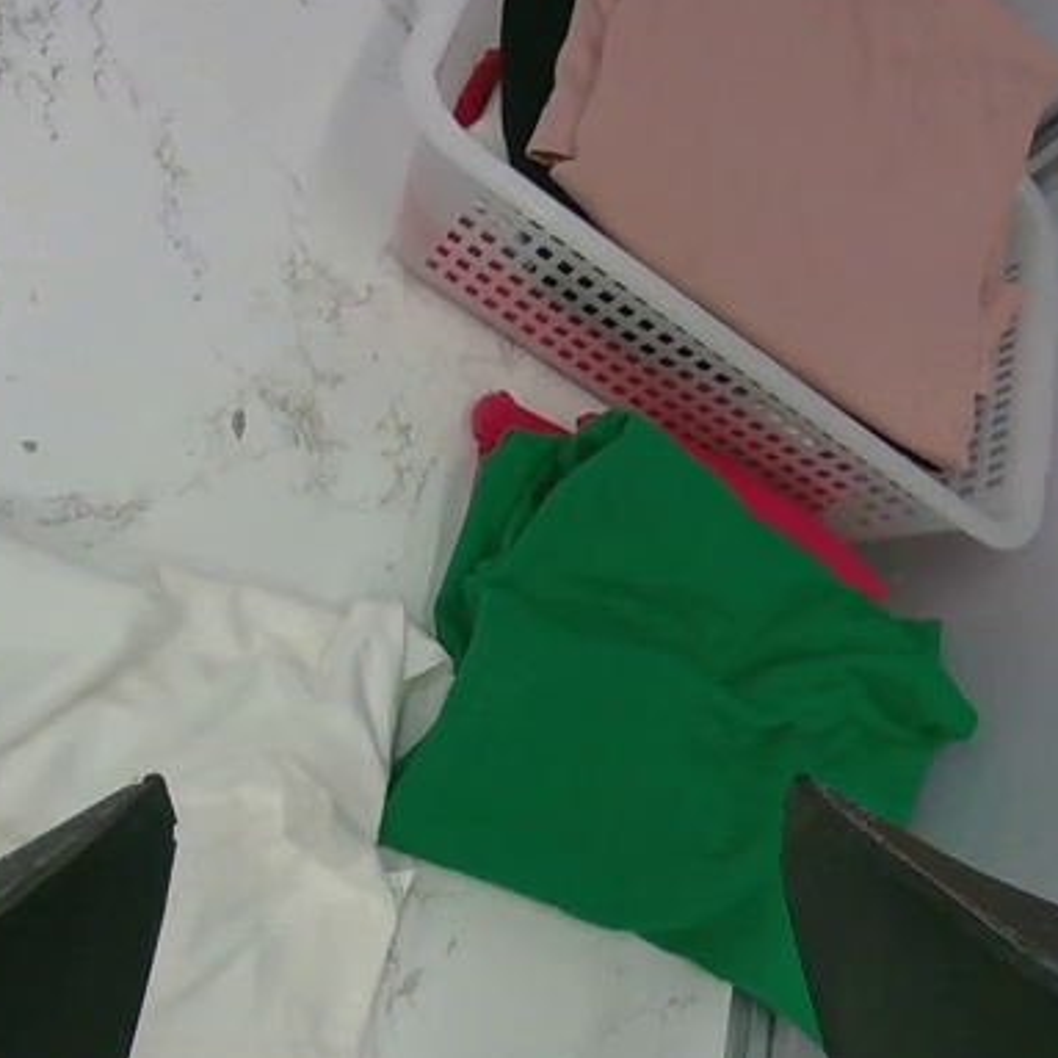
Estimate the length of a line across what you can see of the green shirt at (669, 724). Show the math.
Actual size: about 18.0 cm
Edge pixels: (583, 918), (761, 520)
Apparent size = sqrt((761 - 583)^2 + (918 - 520)^2) = 436 px
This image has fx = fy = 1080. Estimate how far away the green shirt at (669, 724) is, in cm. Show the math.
Depth = focal length * actual size / apparent size = 1080 * 18.0 / 436 = 44.6 cm
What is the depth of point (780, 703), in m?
0.454
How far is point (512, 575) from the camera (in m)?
0.413
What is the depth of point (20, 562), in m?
0.360
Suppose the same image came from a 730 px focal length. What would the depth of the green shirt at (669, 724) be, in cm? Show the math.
Depth = focal length * actual size / apparent size = 730 * 18.0 / 436 = 30.1 cm
